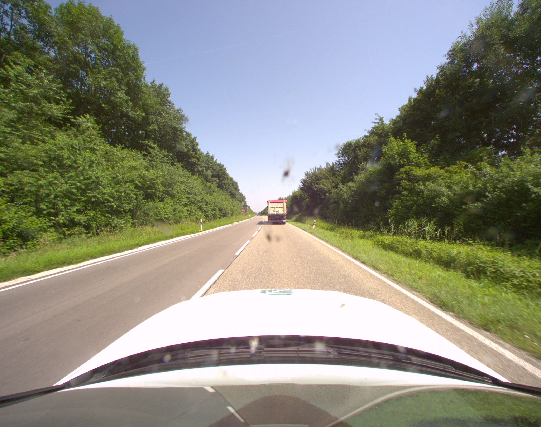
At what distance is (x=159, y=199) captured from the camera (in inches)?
857

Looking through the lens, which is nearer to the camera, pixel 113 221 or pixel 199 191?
pixel 113 221

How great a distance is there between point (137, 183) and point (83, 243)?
8838mm

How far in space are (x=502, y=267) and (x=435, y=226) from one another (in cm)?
563

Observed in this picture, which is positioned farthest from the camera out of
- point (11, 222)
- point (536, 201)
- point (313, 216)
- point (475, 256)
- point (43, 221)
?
point (313, 216)

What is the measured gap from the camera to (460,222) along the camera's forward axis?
827 cm

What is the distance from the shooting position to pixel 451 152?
46.9 feet

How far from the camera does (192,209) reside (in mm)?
27089

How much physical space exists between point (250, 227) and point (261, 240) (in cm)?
1041

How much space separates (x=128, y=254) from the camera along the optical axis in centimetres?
756

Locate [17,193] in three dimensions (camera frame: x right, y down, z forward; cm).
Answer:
(-1245, -91, 983)

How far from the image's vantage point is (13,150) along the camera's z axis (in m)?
9.03

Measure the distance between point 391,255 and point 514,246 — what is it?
319 centimetres

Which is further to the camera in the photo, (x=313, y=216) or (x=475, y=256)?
(x=313, y=216)

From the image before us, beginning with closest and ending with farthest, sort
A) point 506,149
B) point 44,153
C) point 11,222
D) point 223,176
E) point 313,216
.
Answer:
1. point 11,222
2. point 44,153
3. point 506,149
4. point 313,216
5. point 223,176

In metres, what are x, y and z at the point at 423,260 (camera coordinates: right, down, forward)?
(4.73, 1.51, 6.43)

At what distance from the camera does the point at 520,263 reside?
13.7 ft

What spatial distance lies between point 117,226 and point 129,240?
3.22 meters

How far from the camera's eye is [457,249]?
226 inches

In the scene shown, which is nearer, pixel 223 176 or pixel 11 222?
pixel 11 222

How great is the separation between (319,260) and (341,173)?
28.7 metres

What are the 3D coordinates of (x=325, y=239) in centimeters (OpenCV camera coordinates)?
(285, 150, 1119)

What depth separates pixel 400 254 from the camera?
24.3 feet
